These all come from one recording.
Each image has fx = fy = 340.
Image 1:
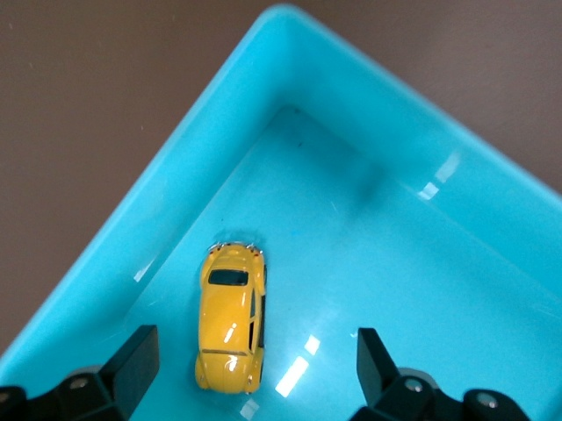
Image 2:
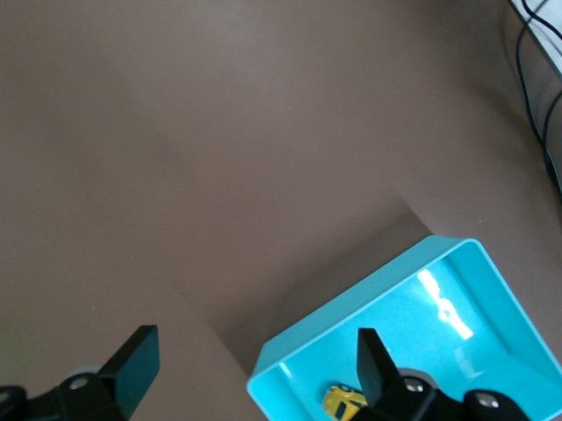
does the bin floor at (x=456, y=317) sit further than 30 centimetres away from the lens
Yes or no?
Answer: yes
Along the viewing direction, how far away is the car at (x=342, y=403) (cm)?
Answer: roughly 47.1 centimetres
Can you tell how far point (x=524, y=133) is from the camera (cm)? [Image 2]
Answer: roughly 46.8 centimetres
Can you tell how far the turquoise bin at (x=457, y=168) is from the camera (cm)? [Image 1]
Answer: roughly 19.3 centimetres
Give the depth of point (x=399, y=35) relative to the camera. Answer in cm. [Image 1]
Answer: roughly 25.8 centimetres
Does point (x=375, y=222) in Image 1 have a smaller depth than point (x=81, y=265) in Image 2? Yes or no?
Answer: yes
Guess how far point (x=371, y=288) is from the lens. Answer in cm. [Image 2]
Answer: roughly 41.9 centimetres
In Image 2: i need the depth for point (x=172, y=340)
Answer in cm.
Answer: roughly 50.0 centimetres
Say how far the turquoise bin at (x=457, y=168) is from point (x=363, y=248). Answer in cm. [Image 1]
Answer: roughly 8.9 centimetres
